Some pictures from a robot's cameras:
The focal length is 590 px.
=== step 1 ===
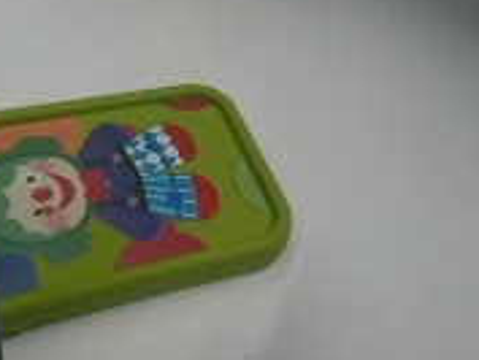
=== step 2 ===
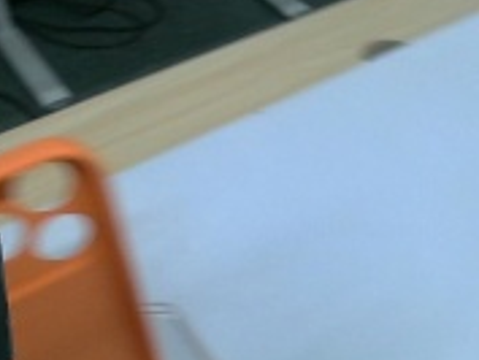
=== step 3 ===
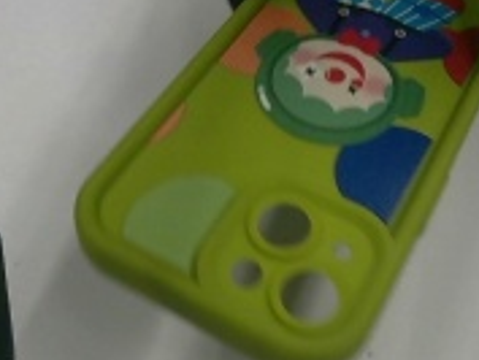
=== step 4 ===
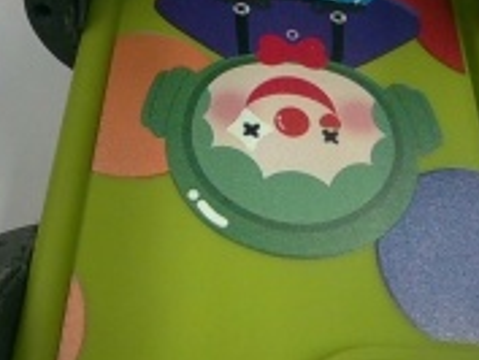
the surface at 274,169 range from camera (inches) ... 3.3
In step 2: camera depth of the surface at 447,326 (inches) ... 11.7
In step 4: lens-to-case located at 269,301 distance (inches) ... 2.9
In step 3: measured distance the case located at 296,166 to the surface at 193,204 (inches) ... 1.1
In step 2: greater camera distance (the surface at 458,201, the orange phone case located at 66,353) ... surface at 458,201
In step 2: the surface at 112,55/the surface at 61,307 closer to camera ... surface at 61,307
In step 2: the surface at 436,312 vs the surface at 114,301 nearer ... surface at 114,301
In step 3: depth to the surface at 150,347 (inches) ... 7.5
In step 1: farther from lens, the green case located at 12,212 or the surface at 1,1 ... surface at 1,1
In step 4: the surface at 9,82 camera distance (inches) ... 8.0
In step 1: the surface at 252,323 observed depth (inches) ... 6.9
